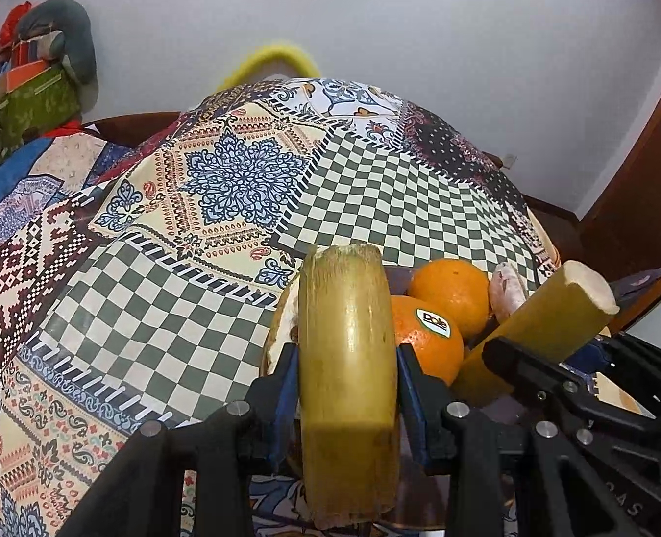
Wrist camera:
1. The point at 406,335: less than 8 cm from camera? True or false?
False
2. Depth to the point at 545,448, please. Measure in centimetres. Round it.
5 cm
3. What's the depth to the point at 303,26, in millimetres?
878 mm
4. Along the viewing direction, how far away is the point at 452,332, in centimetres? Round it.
14 cm
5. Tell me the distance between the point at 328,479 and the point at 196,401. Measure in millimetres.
91 mm
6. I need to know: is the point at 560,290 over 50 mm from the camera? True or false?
True
